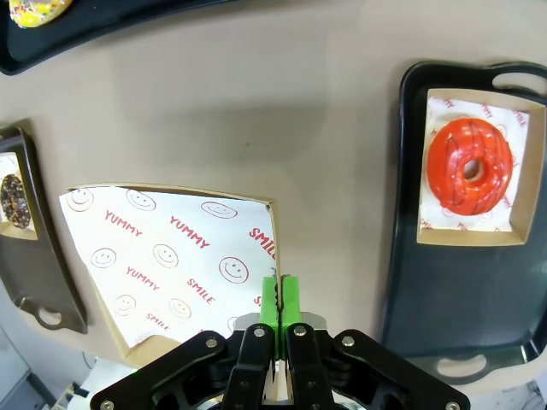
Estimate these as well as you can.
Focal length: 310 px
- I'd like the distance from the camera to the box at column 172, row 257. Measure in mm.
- I'd estimate 158 millimetres.
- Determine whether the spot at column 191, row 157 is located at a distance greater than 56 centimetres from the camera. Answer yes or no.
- No.
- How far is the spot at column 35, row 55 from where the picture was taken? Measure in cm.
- The camera is 30.0 centimetres from the spot at column 35, row 55.
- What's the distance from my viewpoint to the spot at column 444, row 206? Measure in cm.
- Looks like 25.5 centimetres.
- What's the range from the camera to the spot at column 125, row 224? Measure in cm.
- Close to 15.4 centimetres.
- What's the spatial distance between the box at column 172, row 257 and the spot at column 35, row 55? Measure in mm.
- I'd say 404 millimetres.
